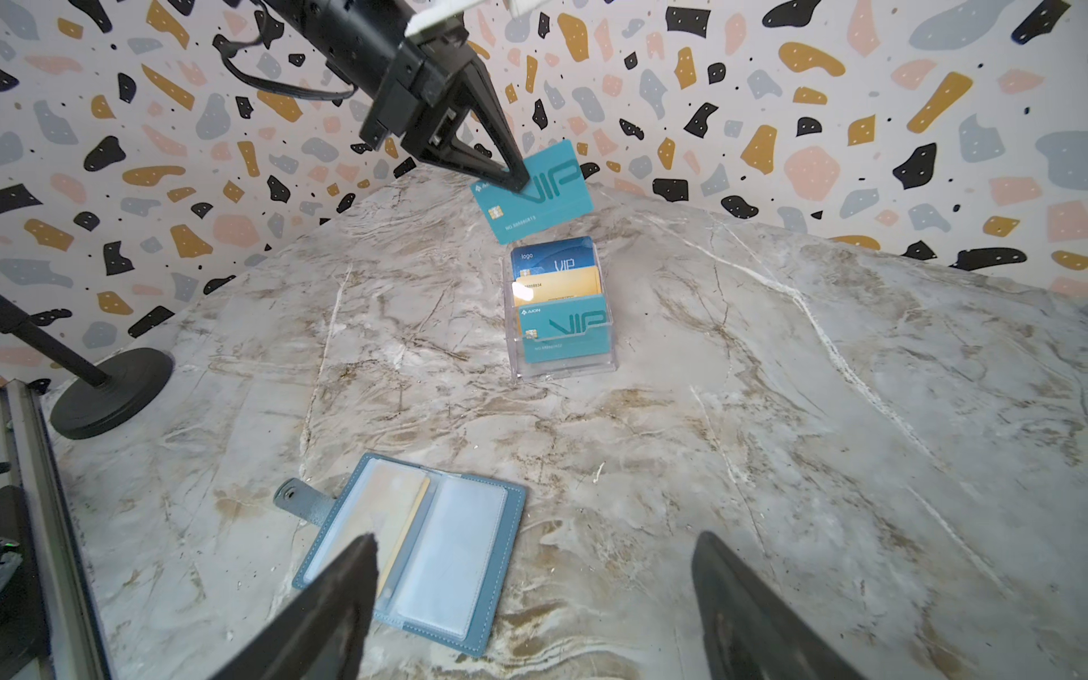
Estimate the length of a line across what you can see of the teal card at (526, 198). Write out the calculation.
True size ≈ 8.0 cm
Opposite edges: (486, 217), (581, 174)
Size in the image = √((581 − 486)² + (217 − 174)²) = 104 px
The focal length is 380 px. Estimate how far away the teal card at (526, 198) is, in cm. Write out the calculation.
Distance from the camera = focal length × true size / size in the image = 380 × 8.0 / 104 = 29.2 cm
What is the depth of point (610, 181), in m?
0.63
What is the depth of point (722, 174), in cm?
51.9
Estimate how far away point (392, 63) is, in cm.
20.7
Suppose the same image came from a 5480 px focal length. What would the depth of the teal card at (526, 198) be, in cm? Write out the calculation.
Distance from the camera = focal length × true size / size in the image = 5480 × 8.0 / 104 = 421.5 cm
